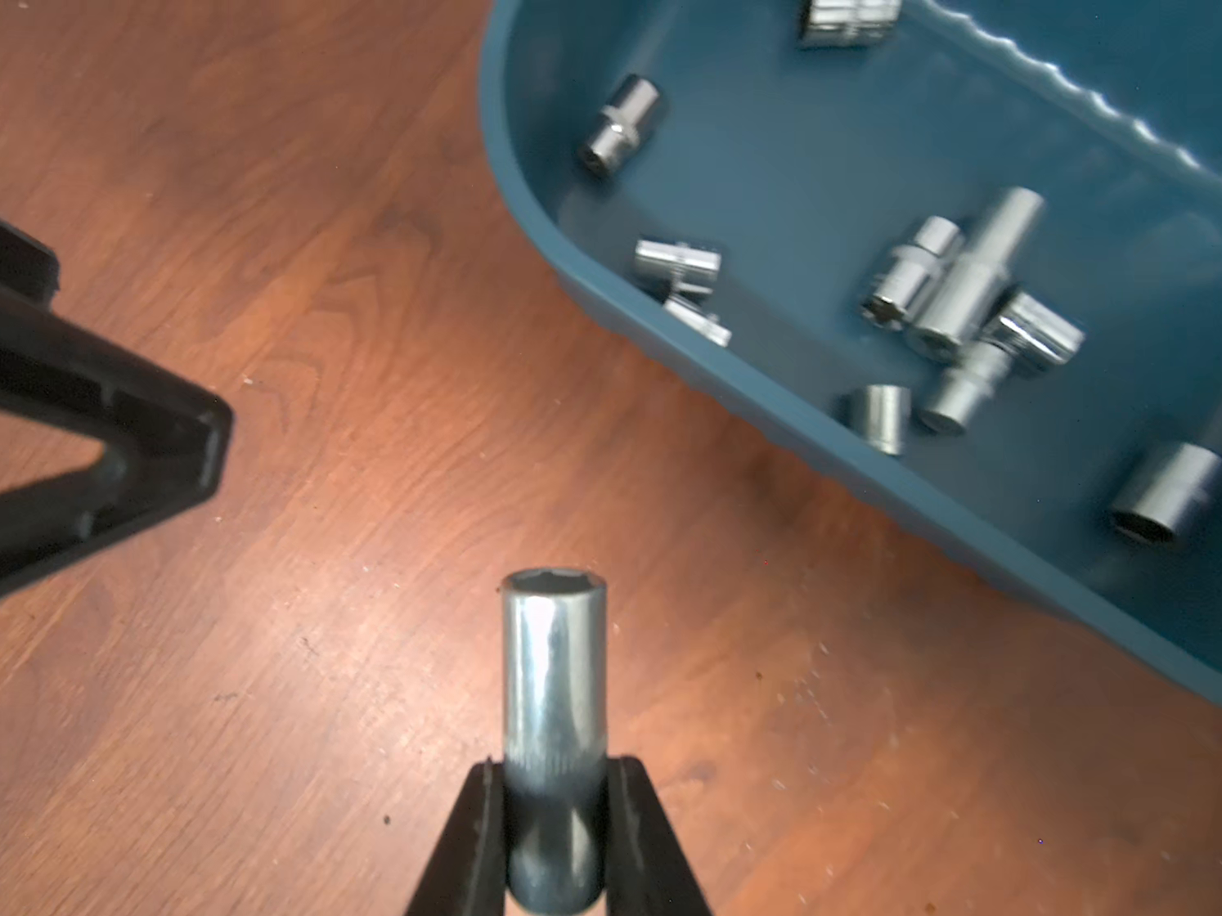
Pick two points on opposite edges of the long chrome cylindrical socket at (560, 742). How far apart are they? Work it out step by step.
Physical span ≈ 1.5 cm
Edge pixels: (504, 743), (606, 742)
Span in the image = √((606 − 504)² + (743 − 742)²) = 102 px
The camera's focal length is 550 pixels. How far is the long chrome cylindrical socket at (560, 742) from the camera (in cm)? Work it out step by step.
Depth = focal length × physical span / span in the image = 550 × 1.5 / 102 = 8.1 cm
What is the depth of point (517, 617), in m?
0.083
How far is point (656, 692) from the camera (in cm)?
18.2
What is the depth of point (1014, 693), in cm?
17.6
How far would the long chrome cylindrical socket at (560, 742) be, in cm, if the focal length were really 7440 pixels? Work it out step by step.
Depth = focal length × physical span / span in the image = 7440 × 1.5 / 102 = 109.4 cm
